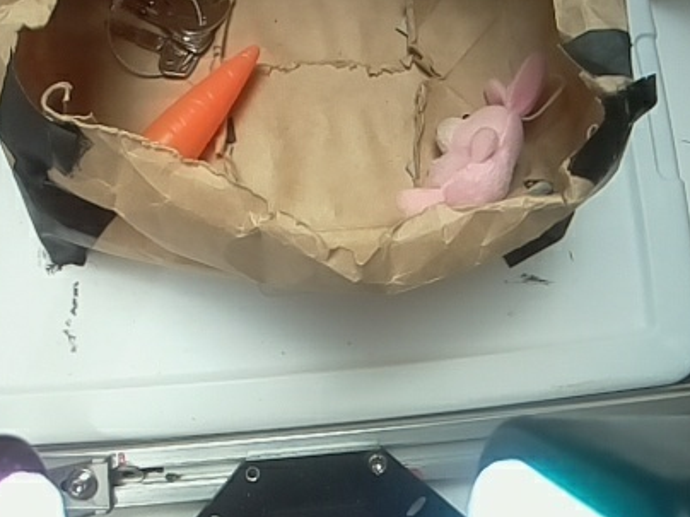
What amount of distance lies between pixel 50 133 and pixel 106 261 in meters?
0.127

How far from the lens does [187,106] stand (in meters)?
0.268

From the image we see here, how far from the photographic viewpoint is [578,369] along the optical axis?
309 millimetres

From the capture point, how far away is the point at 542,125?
0.292m

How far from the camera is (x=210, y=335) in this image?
0.928ft

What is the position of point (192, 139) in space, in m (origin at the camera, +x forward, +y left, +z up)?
(0.267, 0.073, 0.058)

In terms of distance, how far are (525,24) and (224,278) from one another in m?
0.207

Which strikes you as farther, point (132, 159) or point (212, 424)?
point (212, 424)

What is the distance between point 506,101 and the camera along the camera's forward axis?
0.297 meters

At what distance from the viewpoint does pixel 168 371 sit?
0.910 ft

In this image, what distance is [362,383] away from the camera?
0.292 meters

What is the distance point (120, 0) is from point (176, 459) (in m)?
0.247

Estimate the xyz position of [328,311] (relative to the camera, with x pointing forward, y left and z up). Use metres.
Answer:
(0.293, 0.008, -0.027)

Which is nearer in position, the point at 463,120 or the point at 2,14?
the point at 2,14

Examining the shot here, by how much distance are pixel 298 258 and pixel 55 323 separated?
169 mm

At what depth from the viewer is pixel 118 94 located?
28.9 cm

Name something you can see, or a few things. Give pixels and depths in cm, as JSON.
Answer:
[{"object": "rabbit", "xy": [482, 147], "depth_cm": 27.1}, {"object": "keys", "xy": [168, 21], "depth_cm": 29.4}, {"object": "white board", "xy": [291, 323], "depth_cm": 29.0}, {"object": "tub", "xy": [309, 350], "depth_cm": 29.0}, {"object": "carrot", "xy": [204, 108], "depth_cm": 27.1}]
